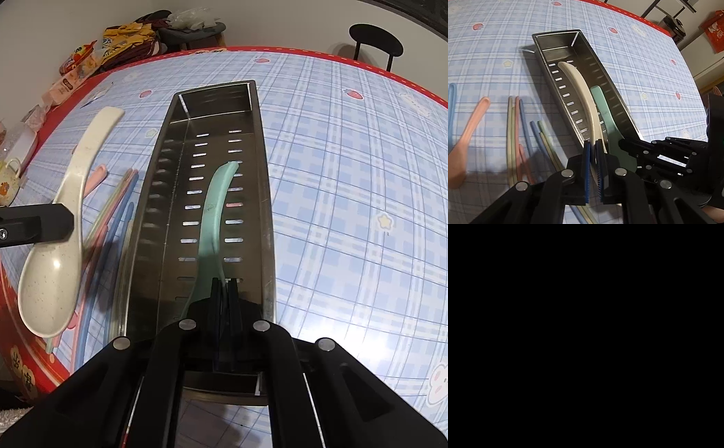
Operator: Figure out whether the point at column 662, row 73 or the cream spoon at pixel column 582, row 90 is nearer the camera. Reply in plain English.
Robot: The closer one is the cream spoon at pixel column 582, row 90.
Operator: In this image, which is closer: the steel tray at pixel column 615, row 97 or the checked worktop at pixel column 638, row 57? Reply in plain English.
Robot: Looks like the steel tray.
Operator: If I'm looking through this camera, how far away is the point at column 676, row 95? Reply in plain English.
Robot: 37 cm.
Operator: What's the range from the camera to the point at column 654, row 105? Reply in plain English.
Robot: Maybe 31 cm.
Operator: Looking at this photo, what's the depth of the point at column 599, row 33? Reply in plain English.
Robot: 33 cm or so.
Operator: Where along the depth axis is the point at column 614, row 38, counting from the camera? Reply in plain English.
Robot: The camera is 35 cm from the point at column 614, row 38.
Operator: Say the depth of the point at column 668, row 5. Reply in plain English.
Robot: Its depth is about 101 cm.
